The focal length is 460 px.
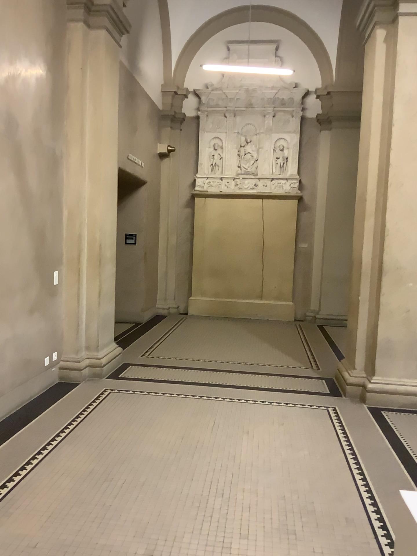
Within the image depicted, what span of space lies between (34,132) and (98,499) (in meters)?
3.35

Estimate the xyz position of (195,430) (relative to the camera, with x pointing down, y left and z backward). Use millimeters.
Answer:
(1338, 103, -3908)

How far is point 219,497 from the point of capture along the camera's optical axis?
9.53 ft

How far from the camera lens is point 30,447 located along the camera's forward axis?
345 cm

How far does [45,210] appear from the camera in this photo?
4887 mm

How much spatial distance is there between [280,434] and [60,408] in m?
1.99

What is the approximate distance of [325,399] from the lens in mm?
4730

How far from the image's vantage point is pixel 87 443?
141 inches

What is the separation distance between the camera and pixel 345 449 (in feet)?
11.9

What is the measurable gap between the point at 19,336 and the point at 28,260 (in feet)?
2.36

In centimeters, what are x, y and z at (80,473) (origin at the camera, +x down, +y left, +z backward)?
(137, 86, -313)

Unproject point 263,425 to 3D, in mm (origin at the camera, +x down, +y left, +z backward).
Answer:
(1350, -484, -4055)

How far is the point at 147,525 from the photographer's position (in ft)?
8.53

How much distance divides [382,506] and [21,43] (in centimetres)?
455

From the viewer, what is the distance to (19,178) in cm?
414

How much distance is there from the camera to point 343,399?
187 inches
